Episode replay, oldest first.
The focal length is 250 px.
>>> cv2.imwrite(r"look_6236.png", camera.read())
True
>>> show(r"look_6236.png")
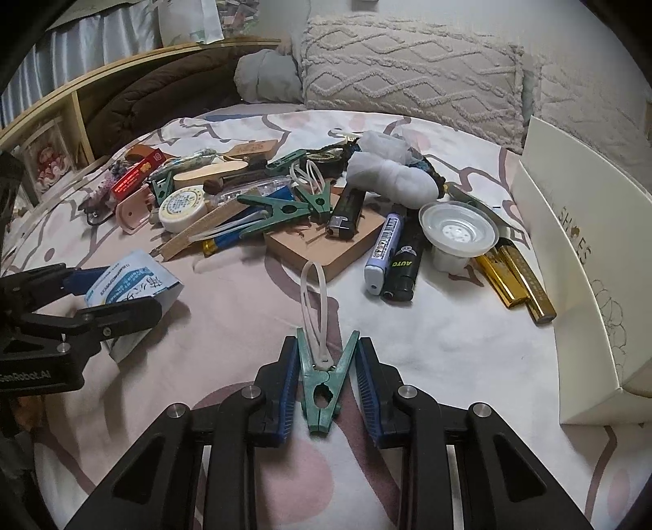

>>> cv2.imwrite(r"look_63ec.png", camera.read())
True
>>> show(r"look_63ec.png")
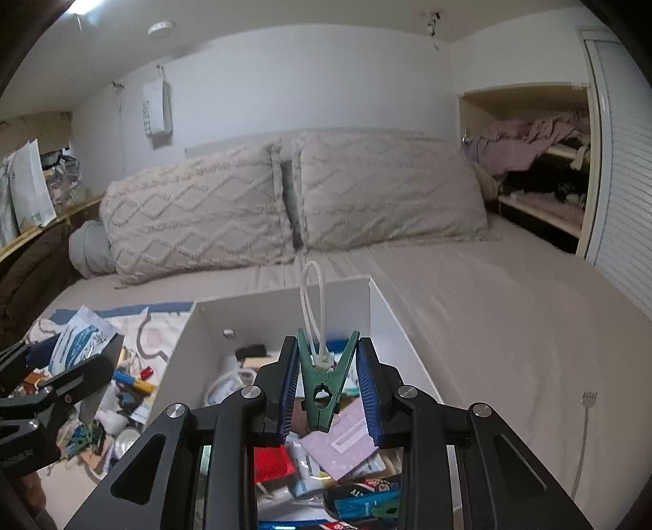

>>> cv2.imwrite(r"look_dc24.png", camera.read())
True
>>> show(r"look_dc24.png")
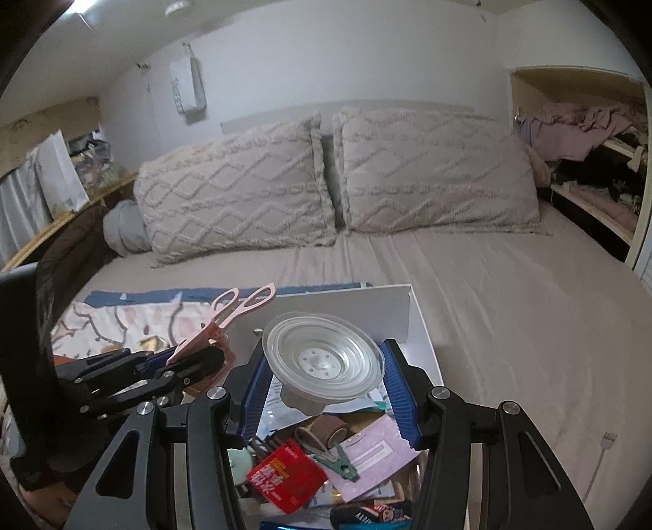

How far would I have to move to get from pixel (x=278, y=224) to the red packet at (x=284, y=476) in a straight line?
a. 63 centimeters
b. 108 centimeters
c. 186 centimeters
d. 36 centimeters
a
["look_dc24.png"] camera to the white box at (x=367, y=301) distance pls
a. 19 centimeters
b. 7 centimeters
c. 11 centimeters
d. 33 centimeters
d
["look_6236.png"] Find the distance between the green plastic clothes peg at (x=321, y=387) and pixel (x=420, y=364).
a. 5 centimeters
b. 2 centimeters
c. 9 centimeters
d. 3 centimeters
a
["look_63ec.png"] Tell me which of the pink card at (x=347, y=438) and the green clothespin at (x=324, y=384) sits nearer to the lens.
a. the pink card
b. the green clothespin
b
